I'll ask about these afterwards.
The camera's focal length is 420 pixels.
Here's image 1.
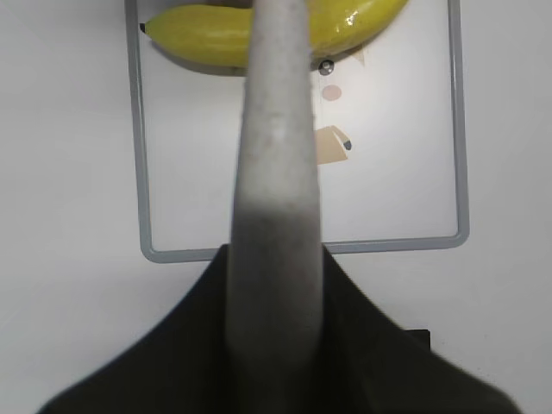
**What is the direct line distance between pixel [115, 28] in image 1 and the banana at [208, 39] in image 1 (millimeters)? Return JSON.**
{"estimate_mm": 77}

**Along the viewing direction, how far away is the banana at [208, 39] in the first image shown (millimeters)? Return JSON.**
{"estimate_mm": 259}

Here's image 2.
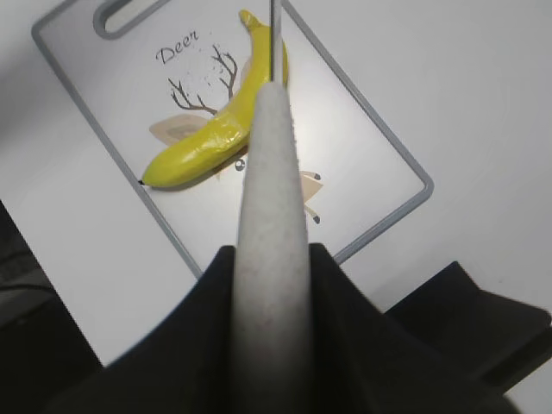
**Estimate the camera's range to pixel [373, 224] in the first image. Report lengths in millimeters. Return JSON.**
{"estimate_mm": 289}

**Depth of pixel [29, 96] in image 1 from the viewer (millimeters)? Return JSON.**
{"estimate_mm": 294}

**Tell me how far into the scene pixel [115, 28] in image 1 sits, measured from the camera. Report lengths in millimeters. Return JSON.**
{"estimate_mm": 290}

